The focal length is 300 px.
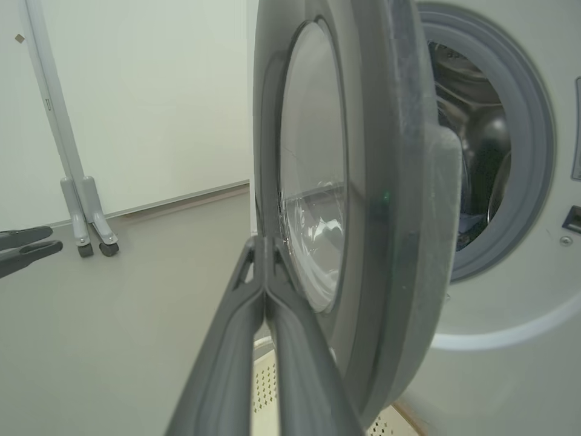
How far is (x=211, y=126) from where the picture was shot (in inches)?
43.88

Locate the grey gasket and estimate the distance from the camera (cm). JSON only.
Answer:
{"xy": [532, 133], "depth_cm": 28.9}

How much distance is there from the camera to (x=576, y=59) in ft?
0.834

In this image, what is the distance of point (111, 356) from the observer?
0.579 meters

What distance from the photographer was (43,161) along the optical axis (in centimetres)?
87.4

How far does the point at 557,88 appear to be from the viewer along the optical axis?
27.0 cm

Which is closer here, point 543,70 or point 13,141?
point 543,70

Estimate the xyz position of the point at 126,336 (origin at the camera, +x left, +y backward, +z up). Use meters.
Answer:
(0.369, -0.625, -0.269)

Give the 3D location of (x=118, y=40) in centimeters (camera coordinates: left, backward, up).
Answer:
(54.2, -86.4, 56.4)

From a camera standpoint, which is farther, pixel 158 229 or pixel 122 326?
pixel 158 229

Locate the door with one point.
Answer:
[399, 182]

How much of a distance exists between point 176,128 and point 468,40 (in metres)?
0.967

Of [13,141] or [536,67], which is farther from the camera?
[13,141]

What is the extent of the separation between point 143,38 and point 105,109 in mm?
263

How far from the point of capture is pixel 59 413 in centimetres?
47.0

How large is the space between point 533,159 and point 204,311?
66.3 cm

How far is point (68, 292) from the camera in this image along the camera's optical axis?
2.398 ft

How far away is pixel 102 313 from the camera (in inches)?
26.58

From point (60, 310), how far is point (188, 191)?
61.5 cm
